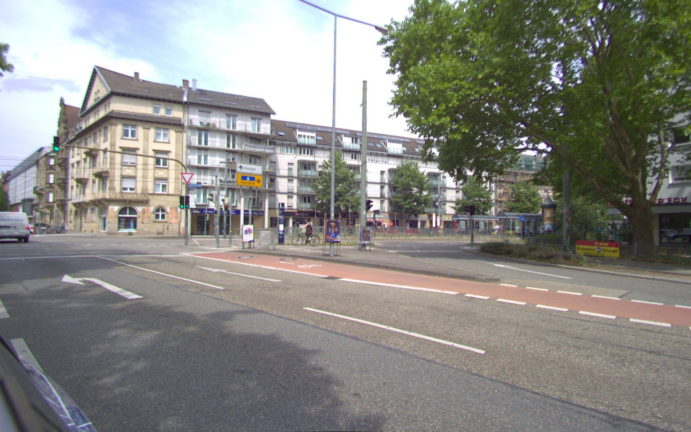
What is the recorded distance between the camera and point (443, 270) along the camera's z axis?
36.4 feet

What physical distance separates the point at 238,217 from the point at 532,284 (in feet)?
175

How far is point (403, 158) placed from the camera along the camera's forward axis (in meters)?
71.7

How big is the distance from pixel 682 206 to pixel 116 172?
193 feet

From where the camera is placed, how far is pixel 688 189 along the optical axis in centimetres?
2647

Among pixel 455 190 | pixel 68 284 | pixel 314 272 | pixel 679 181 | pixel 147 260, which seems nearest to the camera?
pixel 68 284

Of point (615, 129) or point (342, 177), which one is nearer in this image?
point (615, 129)

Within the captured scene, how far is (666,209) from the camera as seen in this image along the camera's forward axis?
2611 cm

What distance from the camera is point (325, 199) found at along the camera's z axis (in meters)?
56.8

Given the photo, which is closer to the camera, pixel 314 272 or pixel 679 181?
pixel 314 272

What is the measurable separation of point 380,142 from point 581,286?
6501 centimetres

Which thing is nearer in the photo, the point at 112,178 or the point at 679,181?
the point at 679,181

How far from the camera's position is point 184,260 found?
1509 centimetres

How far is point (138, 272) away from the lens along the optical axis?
10.5 metres

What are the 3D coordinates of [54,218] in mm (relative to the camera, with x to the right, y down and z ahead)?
(-55322, 660, 69665)

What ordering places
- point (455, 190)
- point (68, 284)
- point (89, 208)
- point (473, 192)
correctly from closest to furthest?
point (68, 284) < point (89, 208) < point (473, 192) < point (455, 190)

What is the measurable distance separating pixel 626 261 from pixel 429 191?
57434 millimetres

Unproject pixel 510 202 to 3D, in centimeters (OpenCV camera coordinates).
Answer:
(3627, -245, 7645)

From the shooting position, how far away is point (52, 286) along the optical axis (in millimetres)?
8247

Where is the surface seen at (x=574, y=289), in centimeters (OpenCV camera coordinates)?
(574, 177, 880)

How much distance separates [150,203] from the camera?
49.4 metres

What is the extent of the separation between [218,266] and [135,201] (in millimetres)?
42334

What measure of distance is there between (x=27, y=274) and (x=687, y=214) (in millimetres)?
43029
